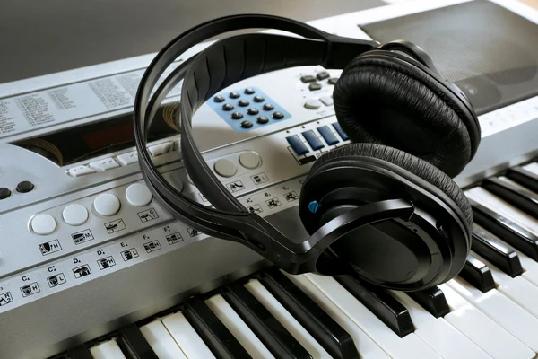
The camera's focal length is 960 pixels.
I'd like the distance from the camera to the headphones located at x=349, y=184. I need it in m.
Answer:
0.496 m
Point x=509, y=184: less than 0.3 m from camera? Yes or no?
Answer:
no
